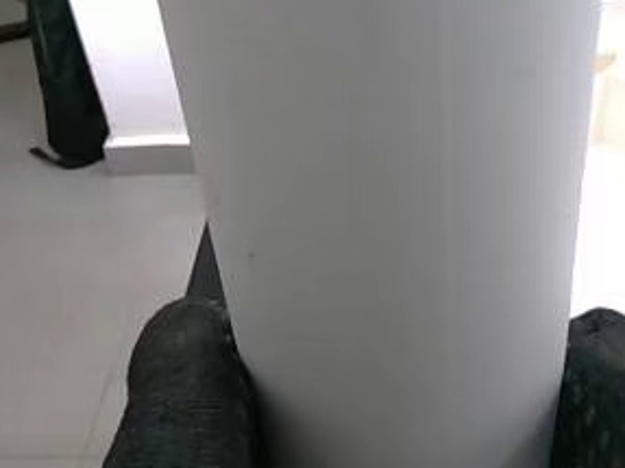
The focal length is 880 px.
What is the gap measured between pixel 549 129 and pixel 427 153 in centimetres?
1.1

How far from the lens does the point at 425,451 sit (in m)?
0.079

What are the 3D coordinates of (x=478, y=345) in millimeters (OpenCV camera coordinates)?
(14, 10, 74)

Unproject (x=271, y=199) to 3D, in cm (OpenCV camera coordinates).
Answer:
(-0.3, -0.3, 7.0)

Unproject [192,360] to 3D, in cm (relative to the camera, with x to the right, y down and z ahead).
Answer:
(-1.1, 1.2, 8.1)

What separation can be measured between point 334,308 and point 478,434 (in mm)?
20

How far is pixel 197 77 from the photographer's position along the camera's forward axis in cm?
6.9

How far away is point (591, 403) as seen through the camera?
7.7 cm

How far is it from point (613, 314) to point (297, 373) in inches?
1.30

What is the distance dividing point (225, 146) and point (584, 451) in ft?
0.135

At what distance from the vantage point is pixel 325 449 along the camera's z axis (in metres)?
0.082

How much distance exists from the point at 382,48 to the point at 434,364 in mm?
28

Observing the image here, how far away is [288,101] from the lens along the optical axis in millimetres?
65

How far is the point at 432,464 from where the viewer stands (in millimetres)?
80

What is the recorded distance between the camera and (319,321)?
0.073 meters

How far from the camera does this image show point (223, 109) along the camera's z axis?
0.068 meters

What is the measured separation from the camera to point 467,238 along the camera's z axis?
0.069 meters
